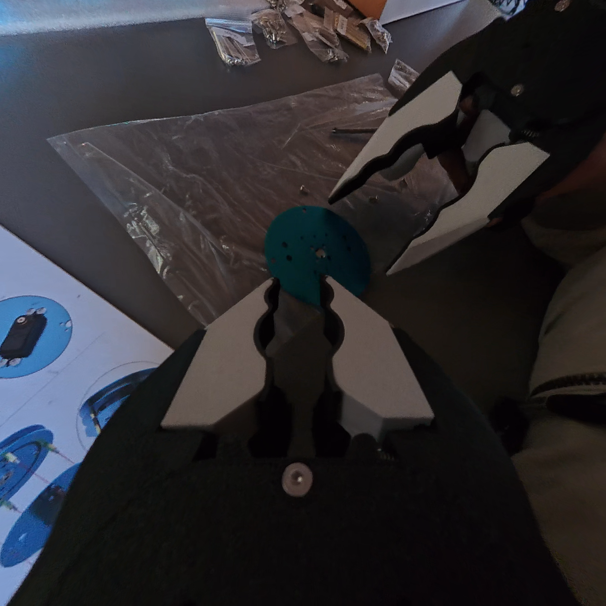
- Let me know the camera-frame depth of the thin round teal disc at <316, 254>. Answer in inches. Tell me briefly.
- Depth: 7.1 inches.
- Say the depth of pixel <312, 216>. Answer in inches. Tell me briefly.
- 7.4 inches or so.
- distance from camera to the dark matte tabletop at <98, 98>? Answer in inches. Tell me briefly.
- Its depth is about 6.9 inches.
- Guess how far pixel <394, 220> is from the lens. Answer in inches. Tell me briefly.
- Somewhere near 8.7 inches.
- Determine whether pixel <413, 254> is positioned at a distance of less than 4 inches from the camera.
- no
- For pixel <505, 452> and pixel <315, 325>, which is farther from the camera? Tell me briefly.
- Looks like pixel <315, 325>.
